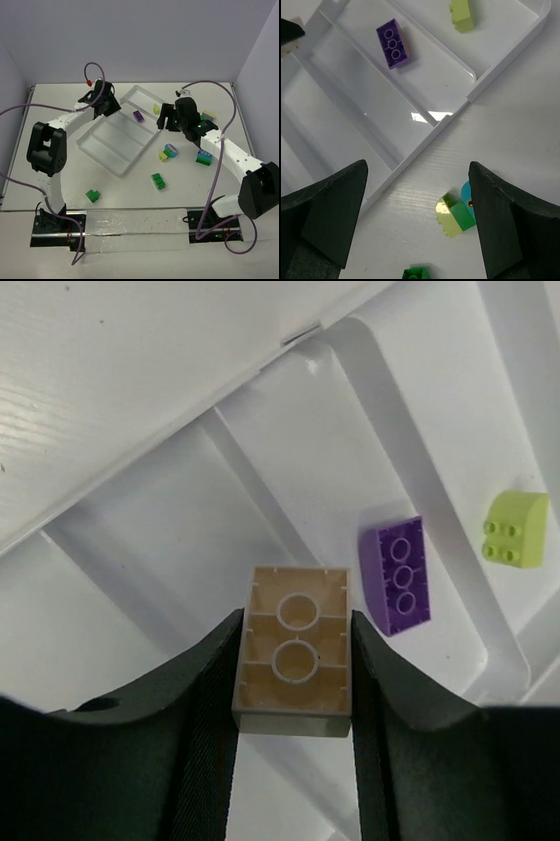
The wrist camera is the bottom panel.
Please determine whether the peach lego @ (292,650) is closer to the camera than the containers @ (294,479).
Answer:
Yep.
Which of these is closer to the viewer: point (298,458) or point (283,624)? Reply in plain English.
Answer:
The nearer one is point (283,624).
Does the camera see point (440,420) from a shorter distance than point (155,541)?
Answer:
Nope.
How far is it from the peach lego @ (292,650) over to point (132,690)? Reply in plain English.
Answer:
I get 50 millimetres.
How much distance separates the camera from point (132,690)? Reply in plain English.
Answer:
Point (132,690) sits about 86 millimetres away.
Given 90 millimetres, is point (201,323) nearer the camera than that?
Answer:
Nope.
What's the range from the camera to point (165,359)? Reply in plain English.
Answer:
206 millimetres from the camera.
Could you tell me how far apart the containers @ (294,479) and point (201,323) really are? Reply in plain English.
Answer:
Roughly 83 millimetres in a straight line.
